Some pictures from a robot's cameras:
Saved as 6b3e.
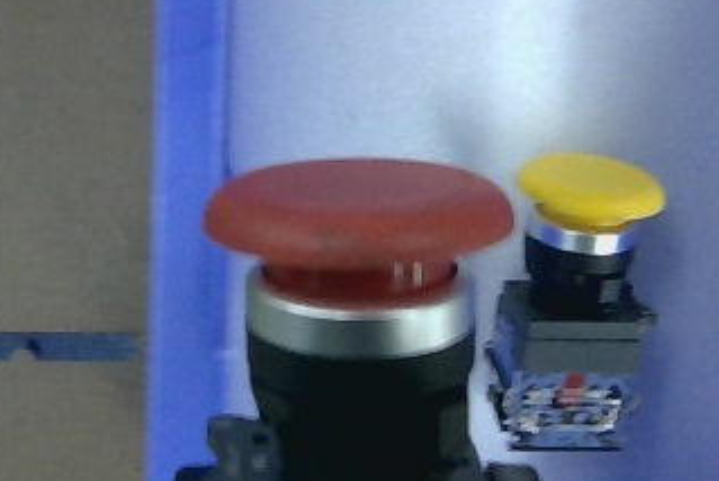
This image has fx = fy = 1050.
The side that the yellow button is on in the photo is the right.
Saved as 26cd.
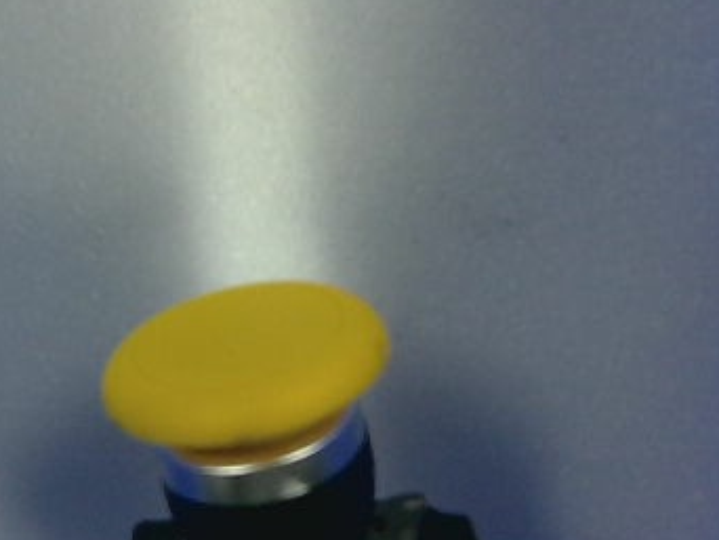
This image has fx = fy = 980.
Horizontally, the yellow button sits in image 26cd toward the left.
